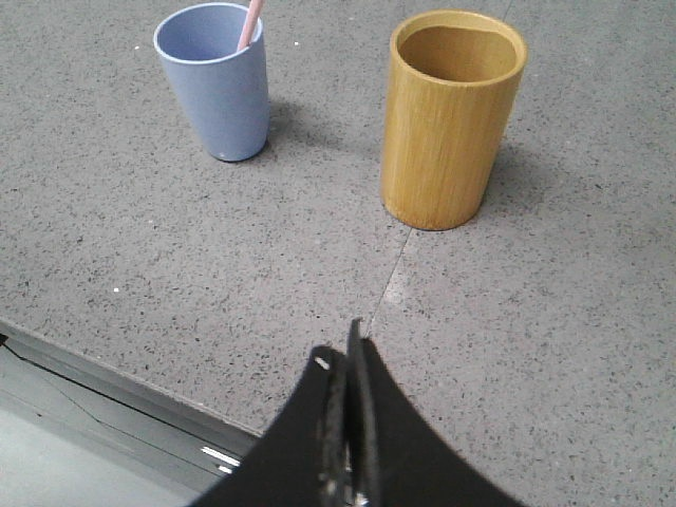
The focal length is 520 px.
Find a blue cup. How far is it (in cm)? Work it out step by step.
Location: (219, 81)
Opposite edges: (172, 86), (267, 77)
Span in pixels = √((267 - 172)² + (86 - 77)²) = 95 px
True span ≈ 7.0 cm
Distance = focal length × true span / span in pixels = 520 × 7.0 / 95 = 38.3 cm
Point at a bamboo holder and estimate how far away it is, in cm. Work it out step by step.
Location: (456, 60)
Opposite edges: (386, 101), (501, 137)
Span in pixels = √((501 - 386)² + (137 - 101)²) = 121 px
True span ≈ 7.8 cm
Distance = focal length × true span / span in pixels = 520 × 7.8 / 121 = 33.5 cm
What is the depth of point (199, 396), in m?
0.324
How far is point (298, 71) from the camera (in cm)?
52.6
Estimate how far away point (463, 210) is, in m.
0.384
